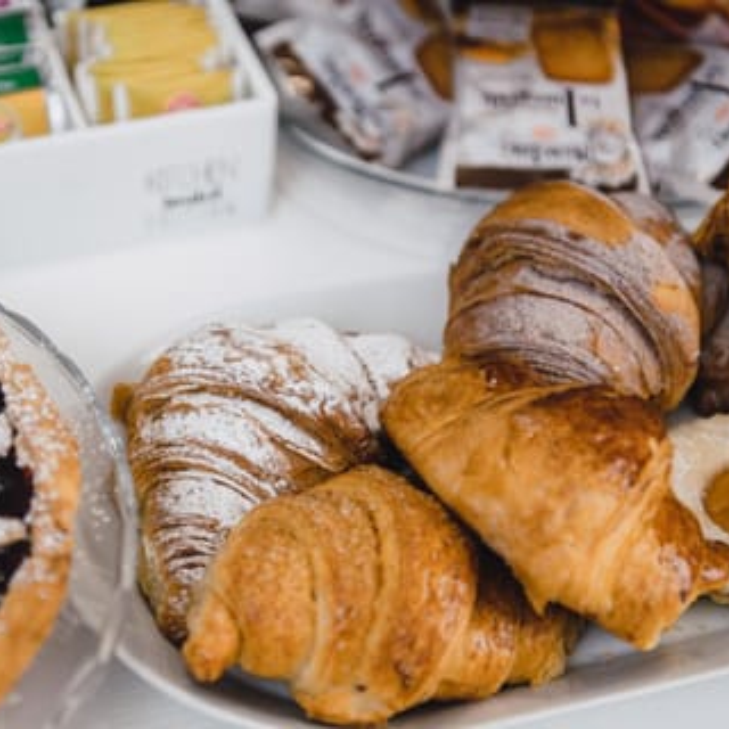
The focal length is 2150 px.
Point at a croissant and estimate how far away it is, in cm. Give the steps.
Pixel: (561, 488)
Edges: (411, 374), (698, 593)
Size in the image = sqrt((698 - 411)**2 + (593 - 374)**2) = 361 px
Actual size ~ 11.9 cm
Depth = focal length * actual size / size in the image = 2150 * 11.9 / 361 = 70.9 cm
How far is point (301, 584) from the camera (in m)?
0.696
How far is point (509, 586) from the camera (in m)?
0.731
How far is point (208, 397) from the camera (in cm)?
77.9
